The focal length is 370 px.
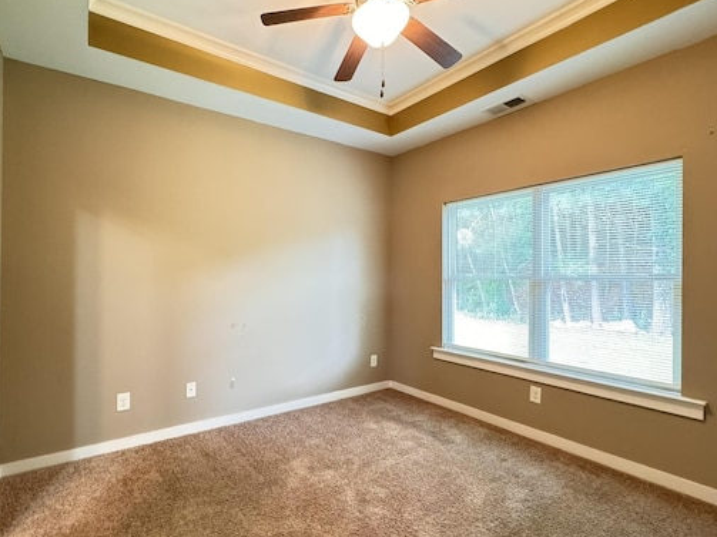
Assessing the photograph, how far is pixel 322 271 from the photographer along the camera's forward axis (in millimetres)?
3666

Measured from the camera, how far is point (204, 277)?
292cm

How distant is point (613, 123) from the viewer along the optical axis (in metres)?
2.66

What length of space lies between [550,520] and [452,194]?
259 cm

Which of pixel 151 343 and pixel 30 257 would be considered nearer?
pixel 30 257

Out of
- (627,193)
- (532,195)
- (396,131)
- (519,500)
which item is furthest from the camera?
(396,131)

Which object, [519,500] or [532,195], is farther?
[532,195]

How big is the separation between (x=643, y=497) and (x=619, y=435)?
1.30 feet

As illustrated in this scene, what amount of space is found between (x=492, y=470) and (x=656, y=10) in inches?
109

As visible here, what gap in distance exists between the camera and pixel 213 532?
1.74 meters

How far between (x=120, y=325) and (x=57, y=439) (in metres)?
0.81

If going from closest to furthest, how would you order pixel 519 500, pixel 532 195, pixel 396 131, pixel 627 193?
pixel 519 500
pixel 627 193
pixel 532 195
pixel 396 131

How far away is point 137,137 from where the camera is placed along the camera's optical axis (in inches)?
103

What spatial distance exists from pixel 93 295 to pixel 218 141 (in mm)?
1514

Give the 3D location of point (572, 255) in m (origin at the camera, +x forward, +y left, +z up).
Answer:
(2.87, -1.54, 0.09)

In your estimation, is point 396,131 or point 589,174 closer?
point 589,174

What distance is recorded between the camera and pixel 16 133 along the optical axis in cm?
220

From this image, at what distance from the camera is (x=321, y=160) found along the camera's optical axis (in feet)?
12.1

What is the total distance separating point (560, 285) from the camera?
9.62 feet

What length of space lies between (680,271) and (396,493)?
84.0 inches

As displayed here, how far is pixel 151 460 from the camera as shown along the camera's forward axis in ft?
7.75

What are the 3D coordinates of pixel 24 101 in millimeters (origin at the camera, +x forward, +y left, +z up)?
(2231, 2114, 1053)

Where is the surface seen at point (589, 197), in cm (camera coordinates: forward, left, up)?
(280, -161, 50)
